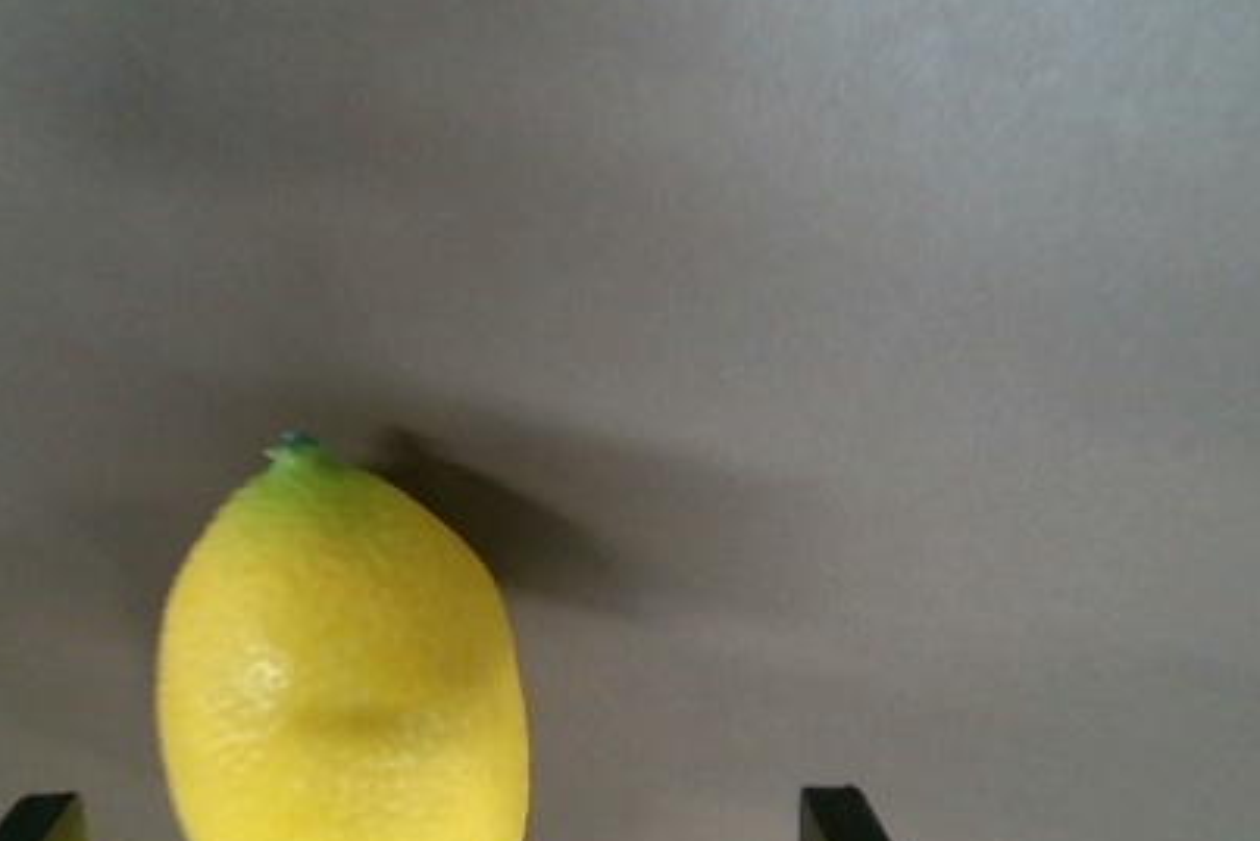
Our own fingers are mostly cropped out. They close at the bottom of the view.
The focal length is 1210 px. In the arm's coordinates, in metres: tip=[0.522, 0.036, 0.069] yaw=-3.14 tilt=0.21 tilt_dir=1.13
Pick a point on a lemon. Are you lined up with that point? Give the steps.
Lemon: pixel (342, 714)
Spot straight below the gripper: (467, 717)
Gap right in the image ≈ -0.017 m
Gap up in the image ≈ 0.005 m
Image right, in the arm's axes = (cos(yaw), sin(yaw)) = (cos(-3.14), sin(-3.14)) = (-1.000, -0.002)
Image up, in the arm's axes = (-sin(yaw), cos(yaw)) = (0.002, -1.000)
Move = gap right * image right + gap up * image up = -0.017 * (-1.000, -0.002) + 0.005 * (0.002, -1.000) = (0.017, -0.005) m
Goal = tip + move = (0.522, 0.036) + (0.017, -0.005) = (0.539, 0.031) m
Length of the move = sqrt(0.017^2 + (-0.005)^2) = 0.018 m
Lined up (within 0.02 m)? 0.018 < 0.02, so yes
